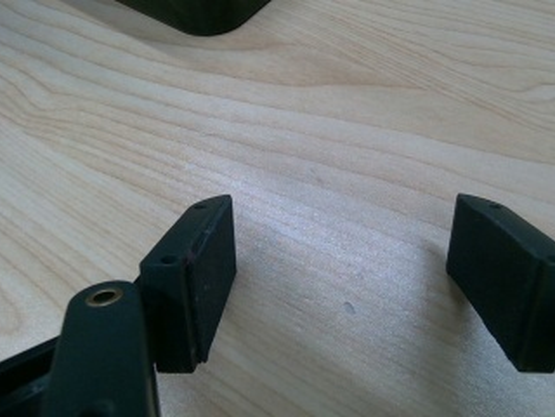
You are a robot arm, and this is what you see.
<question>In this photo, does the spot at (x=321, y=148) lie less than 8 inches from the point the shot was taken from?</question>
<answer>yes</answer>
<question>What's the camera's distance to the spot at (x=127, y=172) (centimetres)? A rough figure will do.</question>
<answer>approximately 13 centimetres</answer>
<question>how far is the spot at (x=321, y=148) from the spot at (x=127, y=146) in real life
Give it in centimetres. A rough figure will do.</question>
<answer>approximately 7 centimetres</answer>
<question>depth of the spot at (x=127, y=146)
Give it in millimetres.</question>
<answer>approximately 133 millimetres</answer>
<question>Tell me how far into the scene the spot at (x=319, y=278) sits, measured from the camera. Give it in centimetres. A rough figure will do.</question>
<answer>approximately 10 centimetres</answer>
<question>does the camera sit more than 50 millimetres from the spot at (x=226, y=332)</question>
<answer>yes</answer>
